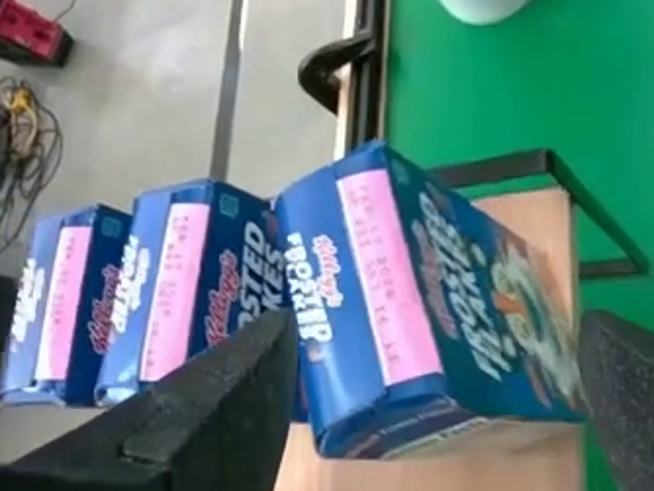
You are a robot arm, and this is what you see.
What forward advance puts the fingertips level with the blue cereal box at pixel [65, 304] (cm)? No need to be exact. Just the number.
10
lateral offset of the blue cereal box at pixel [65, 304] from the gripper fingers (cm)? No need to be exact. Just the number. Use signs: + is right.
-12
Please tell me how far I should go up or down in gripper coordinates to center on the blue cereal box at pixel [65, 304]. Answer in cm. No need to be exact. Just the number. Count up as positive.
-5
